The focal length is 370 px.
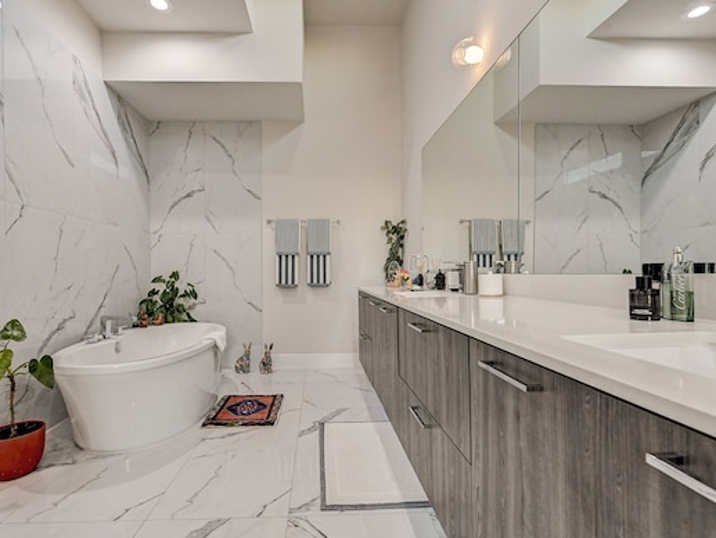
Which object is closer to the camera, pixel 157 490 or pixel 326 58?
pixel 157 490

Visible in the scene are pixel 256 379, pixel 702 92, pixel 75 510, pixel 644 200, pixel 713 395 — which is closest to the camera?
pixel 713 395

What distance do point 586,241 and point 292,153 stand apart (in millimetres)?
2797

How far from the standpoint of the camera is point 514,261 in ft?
6.00

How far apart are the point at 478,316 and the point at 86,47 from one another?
3055mm

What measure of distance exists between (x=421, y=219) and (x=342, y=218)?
3.05 feet

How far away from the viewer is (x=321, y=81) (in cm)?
358

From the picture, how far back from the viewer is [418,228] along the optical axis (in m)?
3.04

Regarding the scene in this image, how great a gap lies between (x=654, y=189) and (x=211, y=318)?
10.8ft

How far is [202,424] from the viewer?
7.02ft

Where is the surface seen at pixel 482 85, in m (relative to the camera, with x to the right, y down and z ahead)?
(0.66, -0.98, 2.06)

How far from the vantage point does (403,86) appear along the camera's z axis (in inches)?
142

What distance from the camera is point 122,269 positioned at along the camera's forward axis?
2.81 m

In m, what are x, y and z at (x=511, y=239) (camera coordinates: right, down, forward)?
(0.74, -0.14, 1.85)

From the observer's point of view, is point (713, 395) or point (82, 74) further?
point (82, 74)

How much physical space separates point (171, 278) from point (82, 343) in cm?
120

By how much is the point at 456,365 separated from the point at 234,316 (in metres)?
2.86

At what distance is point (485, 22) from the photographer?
202 centimetres

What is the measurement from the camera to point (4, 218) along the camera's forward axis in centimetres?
172

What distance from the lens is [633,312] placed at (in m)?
1.05

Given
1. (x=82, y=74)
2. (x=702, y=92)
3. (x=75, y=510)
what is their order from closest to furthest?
(x=702, y=92)
(x=75, y=510)
(x=82, y=74)

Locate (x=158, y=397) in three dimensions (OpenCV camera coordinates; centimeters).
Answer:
(-110, 71, 191)

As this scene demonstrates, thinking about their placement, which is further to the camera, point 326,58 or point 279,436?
point 326,58
